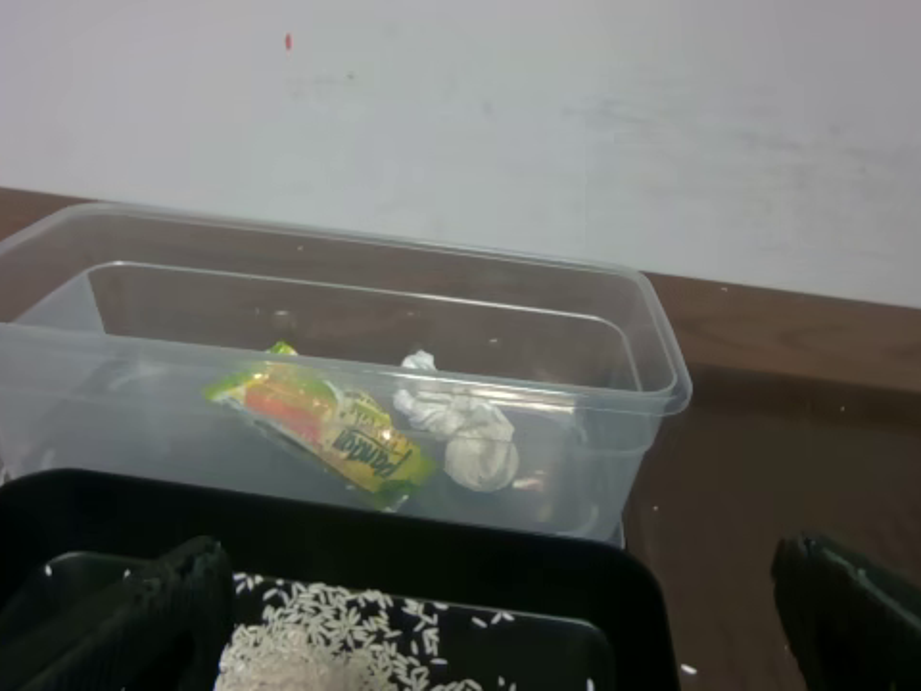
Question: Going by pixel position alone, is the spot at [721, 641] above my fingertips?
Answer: No

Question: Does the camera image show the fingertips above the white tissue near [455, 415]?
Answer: No

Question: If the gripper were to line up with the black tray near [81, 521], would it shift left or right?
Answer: Left

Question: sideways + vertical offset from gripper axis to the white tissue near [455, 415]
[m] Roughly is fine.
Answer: Left 0.02 m; down 0.06 m

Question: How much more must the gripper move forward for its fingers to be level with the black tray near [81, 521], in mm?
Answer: 136 mm

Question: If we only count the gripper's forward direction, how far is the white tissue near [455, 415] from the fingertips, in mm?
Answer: 145 mm

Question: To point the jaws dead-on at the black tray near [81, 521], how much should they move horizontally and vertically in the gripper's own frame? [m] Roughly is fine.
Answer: Left 0.18 m; down 0.11 m

